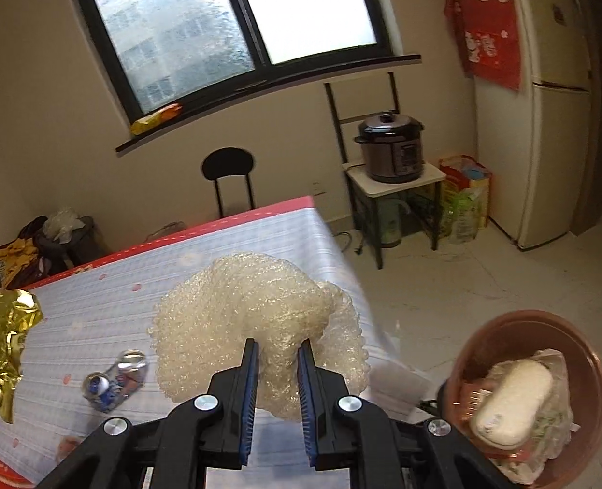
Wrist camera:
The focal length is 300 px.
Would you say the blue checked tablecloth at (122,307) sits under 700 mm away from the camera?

Yes

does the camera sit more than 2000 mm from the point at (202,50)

No

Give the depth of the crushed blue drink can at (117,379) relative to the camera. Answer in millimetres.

~365 mm

